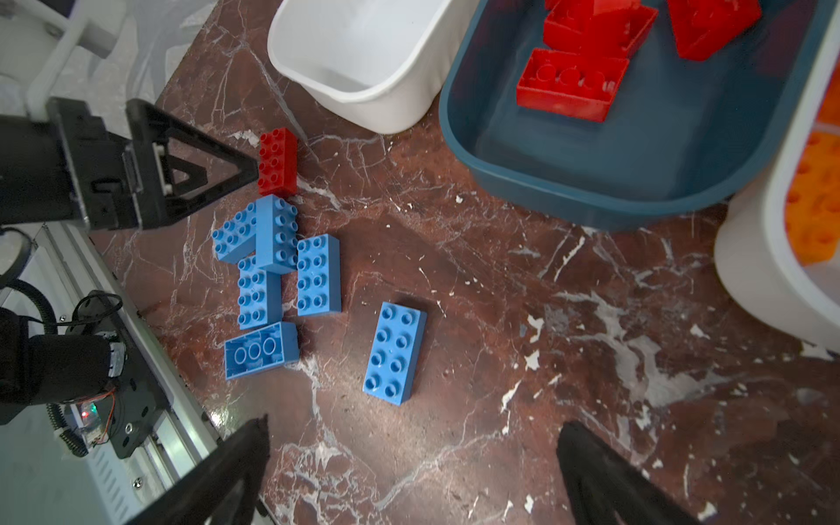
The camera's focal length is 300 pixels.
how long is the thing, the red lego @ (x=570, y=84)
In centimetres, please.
about 6 cm

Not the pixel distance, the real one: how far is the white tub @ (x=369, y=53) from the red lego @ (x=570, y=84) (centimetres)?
about 20 cm

